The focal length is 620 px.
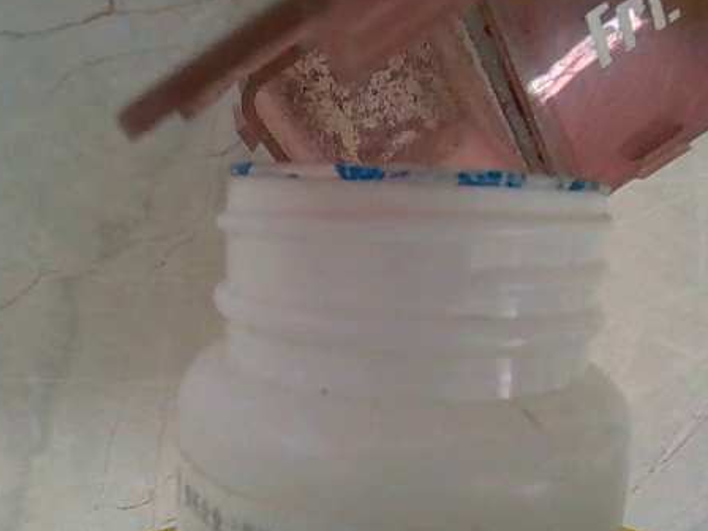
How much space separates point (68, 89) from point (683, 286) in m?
0.119

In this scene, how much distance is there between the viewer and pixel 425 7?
66 mm

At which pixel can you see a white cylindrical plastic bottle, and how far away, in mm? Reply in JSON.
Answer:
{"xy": [399, 451], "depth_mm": 54}

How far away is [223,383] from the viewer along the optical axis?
0.062m

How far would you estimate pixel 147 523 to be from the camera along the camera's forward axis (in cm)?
12.4

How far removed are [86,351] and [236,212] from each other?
0.178 feet

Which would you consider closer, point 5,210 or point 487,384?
point 487,384

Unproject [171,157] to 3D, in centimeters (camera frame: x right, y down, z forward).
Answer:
(-2.6, -1.5, 8.9)

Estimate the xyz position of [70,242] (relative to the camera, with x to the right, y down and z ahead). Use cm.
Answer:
(-4.1, -0.3, 9.2)

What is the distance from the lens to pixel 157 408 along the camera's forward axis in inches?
4.34

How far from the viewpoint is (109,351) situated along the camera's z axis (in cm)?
10.2

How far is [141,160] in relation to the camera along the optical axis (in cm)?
8.8

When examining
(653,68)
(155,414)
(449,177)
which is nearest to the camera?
(449,177)

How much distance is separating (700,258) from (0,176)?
0.125 metres

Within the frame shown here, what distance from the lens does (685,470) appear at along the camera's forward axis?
164 millimetres

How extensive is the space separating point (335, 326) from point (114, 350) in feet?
0.196

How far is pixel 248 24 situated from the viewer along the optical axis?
83 millimetres

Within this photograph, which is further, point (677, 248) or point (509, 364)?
point (677, 248)
